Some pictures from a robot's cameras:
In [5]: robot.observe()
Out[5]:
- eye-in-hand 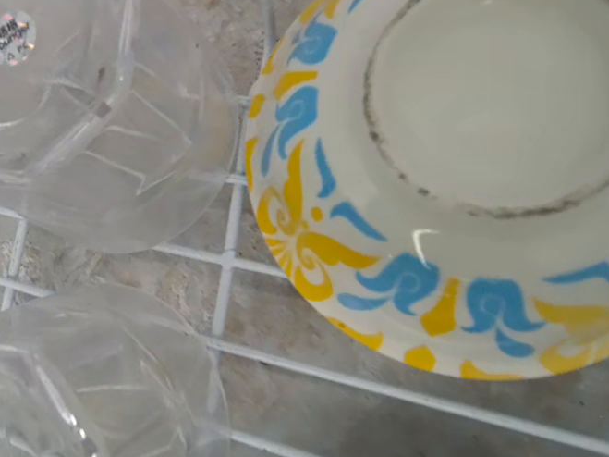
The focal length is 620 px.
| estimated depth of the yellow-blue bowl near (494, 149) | 15.2 cm |
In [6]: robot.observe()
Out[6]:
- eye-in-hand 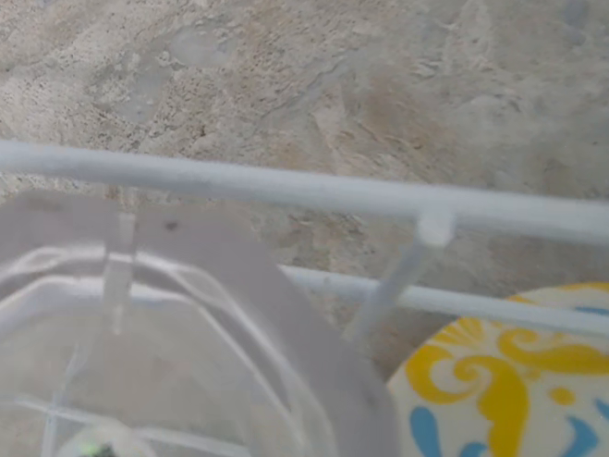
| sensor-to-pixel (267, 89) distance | 20.8 cm |
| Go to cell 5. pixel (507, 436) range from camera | 22.8 cm |
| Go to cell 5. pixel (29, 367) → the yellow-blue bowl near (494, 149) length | 10.8 cm |
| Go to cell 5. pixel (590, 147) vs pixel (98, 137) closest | pixel (98, 137) |
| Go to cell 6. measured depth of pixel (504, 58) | 21.0 cm |
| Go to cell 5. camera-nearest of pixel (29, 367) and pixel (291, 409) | pixel (29, 367) |
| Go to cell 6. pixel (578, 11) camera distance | 21.2 cm |
